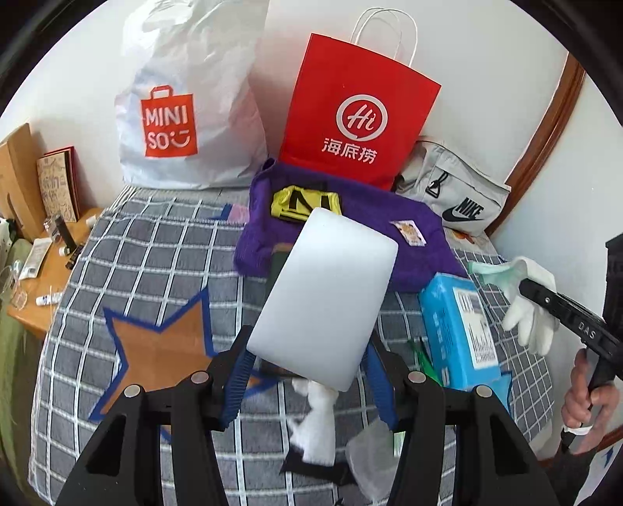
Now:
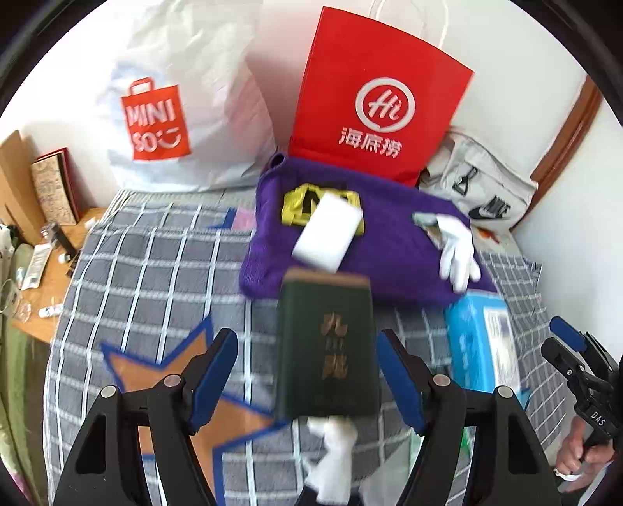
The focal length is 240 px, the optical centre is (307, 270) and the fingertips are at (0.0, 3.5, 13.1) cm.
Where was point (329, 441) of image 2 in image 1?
[312, 401]
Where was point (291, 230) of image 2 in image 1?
[279, 220]
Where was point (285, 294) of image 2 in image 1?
[273, 271]
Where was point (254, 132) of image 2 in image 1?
[250, 138]
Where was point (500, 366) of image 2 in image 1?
[474, 337]
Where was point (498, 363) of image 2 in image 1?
[471, 334]
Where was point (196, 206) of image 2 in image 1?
[196, 201]
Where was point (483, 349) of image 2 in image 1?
[454, 321]
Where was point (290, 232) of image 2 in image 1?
[278, 222]
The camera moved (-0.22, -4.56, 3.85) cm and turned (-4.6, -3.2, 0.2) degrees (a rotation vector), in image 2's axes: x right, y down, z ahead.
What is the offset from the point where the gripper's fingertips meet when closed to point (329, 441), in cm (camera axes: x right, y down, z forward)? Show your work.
Same point in image 1: (312, 401)
Lens distortion: too large to triangulate
Depth ~ 17.0 cm
Right of the camera ~ 1.9 cm
Down from the camera ~ 15.0 cm
From the fingertips = (right, down, depth) - fingertips = (1.9, 15.0, 17.0) - (0.0, 3.5, 13.1) = (1.9, 11.5, 3.9) cm
If I closed now, would that point be between the fingertips? no
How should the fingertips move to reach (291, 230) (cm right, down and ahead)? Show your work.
Same point in image 1: (279, 220)
Lens distortion: small
Without the rotation = (279, 220) rotated by (4.6, 3.2, -0.2) degrees = (292, 200)
Parallax in y = 200 - 230 = -30 px
Pixels from centre = 200 - 270 = -70 px
Depth = (focal length * move down - pixels from centre * move ahead) / parallax = (240 * (-4.56) - (-70) * 3.85) / (-30) = (-1094.4 - (-269.5)) / (-30) = -824.9 / (-30) = 27.5 cm
Right of the camera ~ -1.9 cm
Down from the camera ~ -4.7 cm
From the fingertips = (right, down, depth) - fingertips = (-1.9, -4.7, 27.5) - (0.0, 3.5, 13.1) = (-1.9, -8.2, 14.4) cm
If I closed now, would that point be between the fingertips? no
